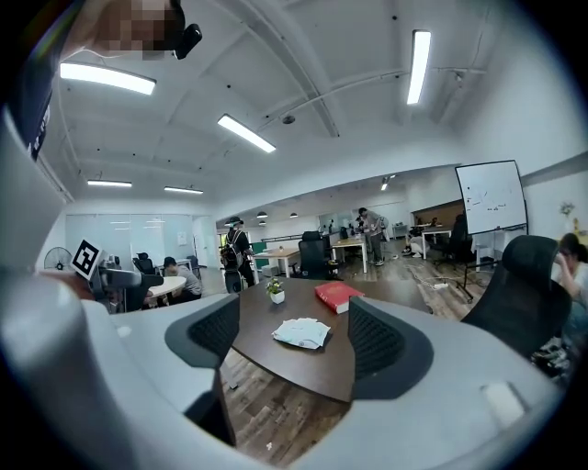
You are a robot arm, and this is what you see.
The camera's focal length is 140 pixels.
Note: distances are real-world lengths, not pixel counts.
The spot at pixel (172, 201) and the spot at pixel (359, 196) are 23.7 feet apart.
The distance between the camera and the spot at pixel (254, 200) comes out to 14.7 feet.
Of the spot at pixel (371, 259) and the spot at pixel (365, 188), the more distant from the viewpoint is the spot at pixel (365, 188).
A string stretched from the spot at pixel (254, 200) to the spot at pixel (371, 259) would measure 13.6 feet.
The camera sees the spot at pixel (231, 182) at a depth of 16.6 feet.
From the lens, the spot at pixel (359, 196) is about 16.5 feet away.
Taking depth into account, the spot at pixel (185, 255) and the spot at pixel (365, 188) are 24.1 feet apart.
